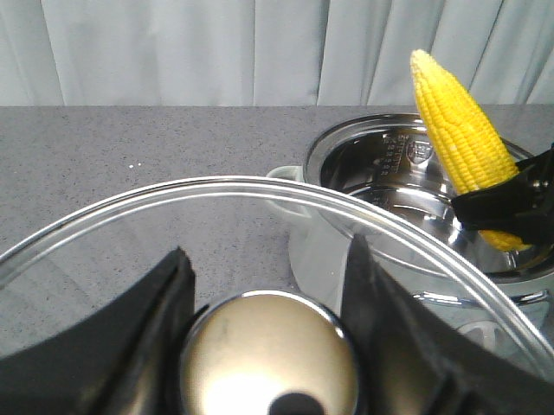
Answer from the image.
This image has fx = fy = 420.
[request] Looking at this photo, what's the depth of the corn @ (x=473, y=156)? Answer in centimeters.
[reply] From the viewpoint of this photo, the corn @ (x=473, y=156) is 32.8 cm away.
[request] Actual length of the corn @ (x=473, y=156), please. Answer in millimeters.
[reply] The physical length of the corn @ (x=473, y=156) comes to roughly 122 mm.
